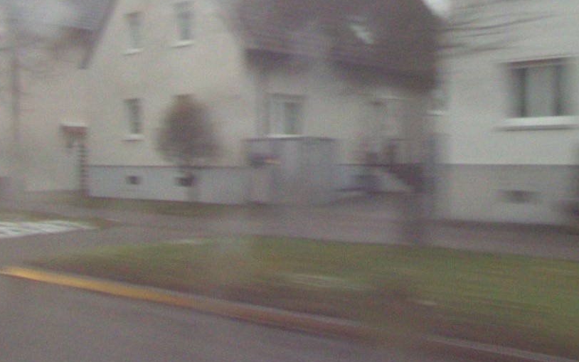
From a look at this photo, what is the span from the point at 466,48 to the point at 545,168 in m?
6.53

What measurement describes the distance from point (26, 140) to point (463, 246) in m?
22.5

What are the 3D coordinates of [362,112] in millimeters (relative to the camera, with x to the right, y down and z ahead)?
(2490, -2315, 24349)

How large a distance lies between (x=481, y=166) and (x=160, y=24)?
11826 mm

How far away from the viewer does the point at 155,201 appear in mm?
21913

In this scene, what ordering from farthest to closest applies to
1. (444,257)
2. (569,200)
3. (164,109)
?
(164,109) → (569,200) → (444,257)

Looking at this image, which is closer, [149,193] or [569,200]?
[569,200]

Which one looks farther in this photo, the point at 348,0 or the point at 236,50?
the point at 236,50

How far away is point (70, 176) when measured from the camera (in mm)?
26619

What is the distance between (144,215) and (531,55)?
9589 millimetres

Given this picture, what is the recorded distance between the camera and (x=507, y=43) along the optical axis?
14989mm

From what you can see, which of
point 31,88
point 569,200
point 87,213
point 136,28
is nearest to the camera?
point 569,200

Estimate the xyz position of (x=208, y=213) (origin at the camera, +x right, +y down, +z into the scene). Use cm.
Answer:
(-205, 79, 1806)

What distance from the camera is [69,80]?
29476 millimetres

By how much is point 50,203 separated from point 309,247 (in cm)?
1358

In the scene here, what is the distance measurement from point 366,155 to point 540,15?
1055cm

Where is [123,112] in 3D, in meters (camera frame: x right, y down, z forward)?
(-5.60, -2.25, 23.74)

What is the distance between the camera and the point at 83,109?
30.0 m

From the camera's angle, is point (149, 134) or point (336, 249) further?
point (149, 134)

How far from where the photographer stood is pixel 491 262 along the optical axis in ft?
28.2

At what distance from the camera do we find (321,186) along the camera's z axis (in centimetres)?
2304

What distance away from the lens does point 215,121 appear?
752 inches

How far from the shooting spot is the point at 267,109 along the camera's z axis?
21.1m
